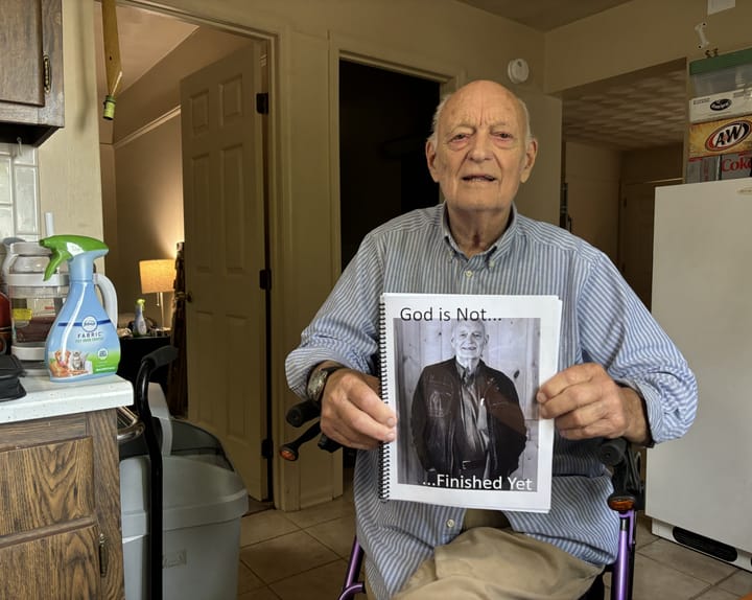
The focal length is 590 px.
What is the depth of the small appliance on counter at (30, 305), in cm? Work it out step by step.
Edges: (34, 241), (34, 369)
Physical size ≈ 29.4 cm
Size in the image = 369 - 241 = 128 px
Depth = focal length · physical size / size in the image = 590 · 29.4 / 128 = 135.5 cm
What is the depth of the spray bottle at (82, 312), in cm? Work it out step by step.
Edges: (76, 234), (82, 380)
Physical size ≈ 28.6 cm
Size in the image = √((82 - 76)² + (380 - 234)²) = 146 px
Depth = focal length · physical size / size in the image = 590 · 28.6 / 146 = 115.6 cm
